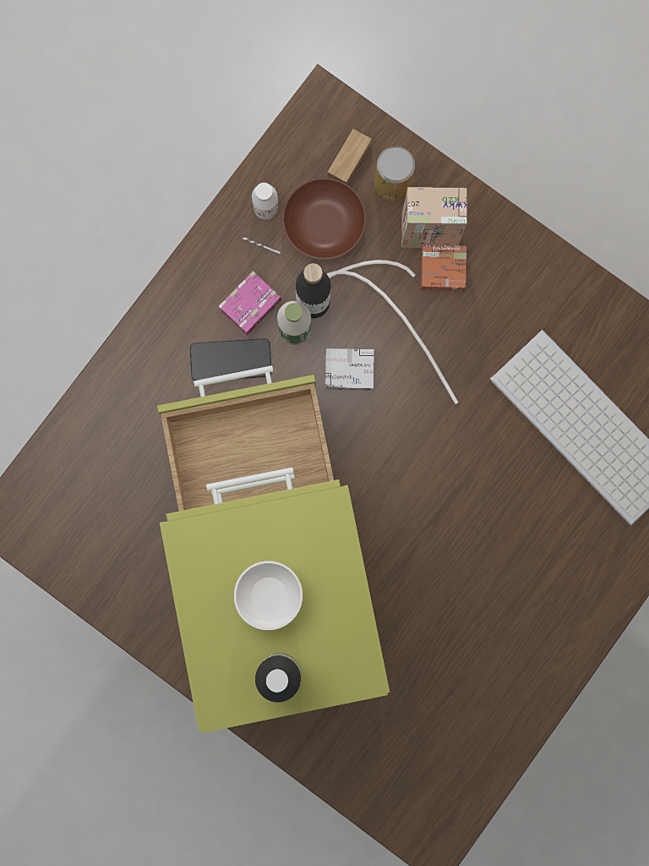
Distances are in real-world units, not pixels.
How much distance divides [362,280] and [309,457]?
0.358 meters

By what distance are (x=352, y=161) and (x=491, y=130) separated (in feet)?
2.710

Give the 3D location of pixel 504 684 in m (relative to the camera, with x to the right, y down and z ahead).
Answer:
(0.315, 0.439, 2.431)

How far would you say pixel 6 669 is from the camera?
3.083 meters

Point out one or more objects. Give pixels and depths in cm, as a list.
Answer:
- box [349,369]: 247.0 cm

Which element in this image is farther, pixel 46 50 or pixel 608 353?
pixel 46 50

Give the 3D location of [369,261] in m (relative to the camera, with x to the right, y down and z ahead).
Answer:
(0.082, -0.309, 2.510)

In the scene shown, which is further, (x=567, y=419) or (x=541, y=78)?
(x=541, y=78)

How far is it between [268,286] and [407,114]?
3.088ft

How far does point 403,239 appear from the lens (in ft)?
8.084

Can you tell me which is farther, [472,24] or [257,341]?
[472,24]

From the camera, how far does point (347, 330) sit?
2.502 metres

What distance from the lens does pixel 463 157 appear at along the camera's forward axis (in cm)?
322.5

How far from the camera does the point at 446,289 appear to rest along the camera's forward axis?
98.51 inches

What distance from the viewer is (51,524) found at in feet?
8.067

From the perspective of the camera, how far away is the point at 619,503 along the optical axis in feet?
8.044

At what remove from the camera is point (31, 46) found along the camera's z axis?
3.250 metres

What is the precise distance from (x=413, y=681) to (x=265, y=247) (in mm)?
816
